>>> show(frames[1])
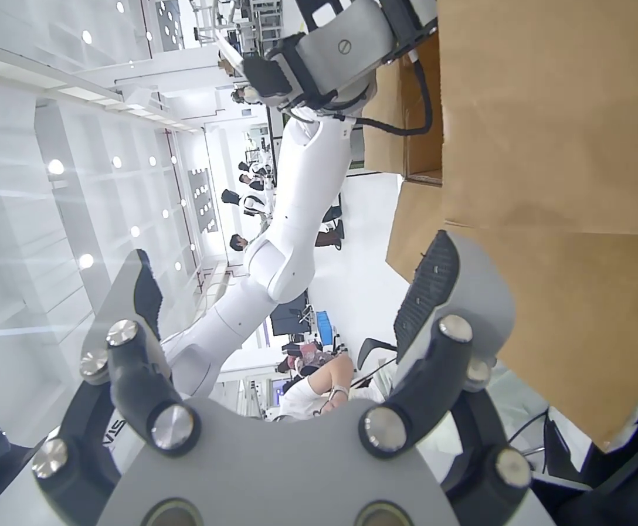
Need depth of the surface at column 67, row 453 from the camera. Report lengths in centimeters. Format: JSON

{"value_cm": 5.6}

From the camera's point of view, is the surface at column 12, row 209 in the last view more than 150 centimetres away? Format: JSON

{"value": true}

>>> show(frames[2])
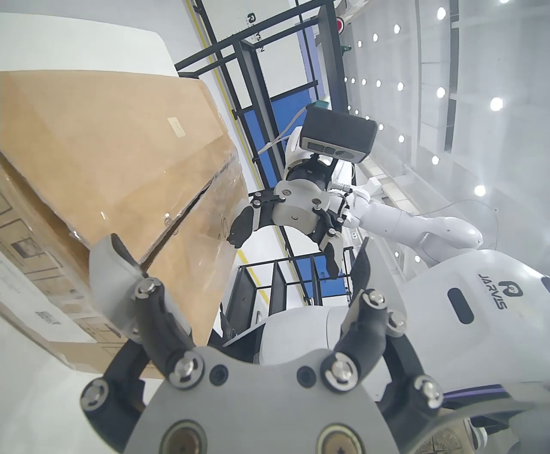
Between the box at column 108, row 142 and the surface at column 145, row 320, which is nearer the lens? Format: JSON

{"value": "surface at column 145, row 320"}

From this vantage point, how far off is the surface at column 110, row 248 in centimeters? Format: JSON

{"value_cm": 8.1}

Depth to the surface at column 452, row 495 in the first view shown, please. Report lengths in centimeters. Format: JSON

{"value_cm": 6.8}

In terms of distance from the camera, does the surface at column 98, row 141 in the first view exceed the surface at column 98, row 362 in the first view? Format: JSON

{"value": true}

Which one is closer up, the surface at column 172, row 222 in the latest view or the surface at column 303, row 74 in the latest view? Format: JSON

{"value": "surface at column 172, row 222 in the latest view"}

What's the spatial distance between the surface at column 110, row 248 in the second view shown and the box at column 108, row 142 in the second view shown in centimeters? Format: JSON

{"value_cm": 9.0}

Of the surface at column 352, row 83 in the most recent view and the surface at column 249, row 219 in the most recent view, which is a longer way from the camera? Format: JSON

{"value": "surface at column 352, row 83 in the most recent view"}

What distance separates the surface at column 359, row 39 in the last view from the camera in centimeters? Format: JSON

{"value_cm": 433.6}

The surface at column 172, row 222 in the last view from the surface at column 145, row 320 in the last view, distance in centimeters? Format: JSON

{"value_cm": 11.8}

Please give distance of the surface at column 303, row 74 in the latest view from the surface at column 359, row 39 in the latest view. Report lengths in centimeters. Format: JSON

{"value_cm": 349.1}

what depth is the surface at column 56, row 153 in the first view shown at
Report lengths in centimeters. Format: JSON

{"value_cm": 362.9}

